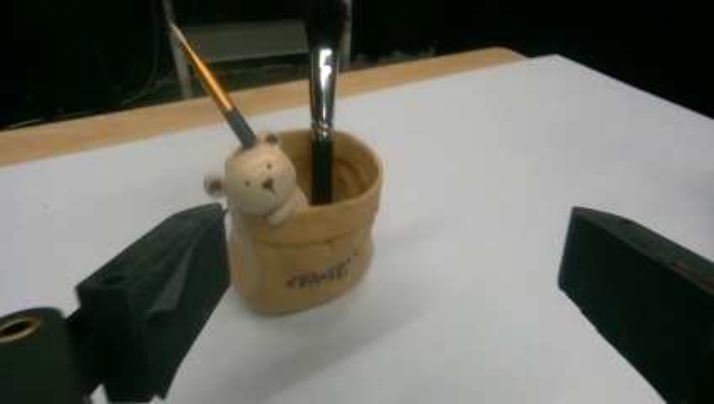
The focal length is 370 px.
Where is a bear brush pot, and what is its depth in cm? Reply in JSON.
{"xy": [300, 249], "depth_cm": 16.7}
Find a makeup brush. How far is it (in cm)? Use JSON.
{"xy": [204, 78], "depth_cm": 17.0}
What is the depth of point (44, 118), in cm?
145.4
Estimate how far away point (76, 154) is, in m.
0.290
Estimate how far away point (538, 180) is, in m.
0.316
